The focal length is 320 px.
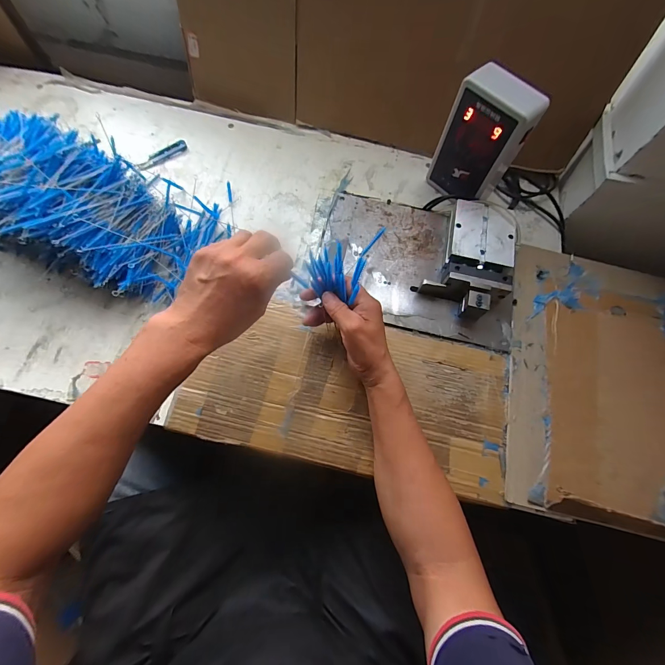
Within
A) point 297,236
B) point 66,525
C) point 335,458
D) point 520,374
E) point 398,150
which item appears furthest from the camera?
point 398,150

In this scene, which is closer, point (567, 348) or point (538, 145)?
point (567, 348)

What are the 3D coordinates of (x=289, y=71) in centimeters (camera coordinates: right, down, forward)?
(-7.9, -48.0, 59.6)

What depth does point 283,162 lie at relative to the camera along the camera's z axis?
0.61 metres

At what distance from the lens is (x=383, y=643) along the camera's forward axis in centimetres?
41.6

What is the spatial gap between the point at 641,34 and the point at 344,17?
42.7 centimetres

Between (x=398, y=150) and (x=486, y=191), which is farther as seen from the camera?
(x=398, y=150)

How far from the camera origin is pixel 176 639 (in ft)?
1.28

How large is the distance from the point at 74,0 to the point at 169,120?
1.042 feet

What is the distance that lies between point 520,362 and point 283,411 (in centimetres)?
35.5

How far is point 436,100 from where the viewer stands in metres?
0.58

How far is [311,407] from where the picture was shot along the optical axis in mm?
449

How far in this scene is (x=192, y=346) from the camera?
29.6cm

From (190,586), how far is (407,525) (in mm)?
305

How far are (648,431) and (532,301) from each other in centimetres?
23.7

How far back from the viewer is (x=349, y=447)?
43.3 cm

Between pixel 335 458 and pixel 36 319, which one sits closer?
pixel 335 458

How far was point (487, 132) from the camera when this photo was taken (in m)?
0.46

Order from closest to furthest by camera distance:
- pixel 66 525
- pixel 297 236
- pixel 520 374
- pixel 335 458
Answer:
pixel 66 525 → pixel 335 458 → pixel 520 374 → pixel 297 236

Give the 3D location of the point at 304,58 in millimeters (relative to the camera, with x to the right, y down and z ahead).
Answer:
(-50, -483, 569)

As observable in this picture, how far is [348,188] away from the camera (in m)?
0.59

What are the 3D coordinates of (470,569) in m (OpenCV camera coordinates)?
(0.143, 0.245, 0.334)

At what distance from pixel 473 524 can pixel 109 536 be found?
0.87 metres
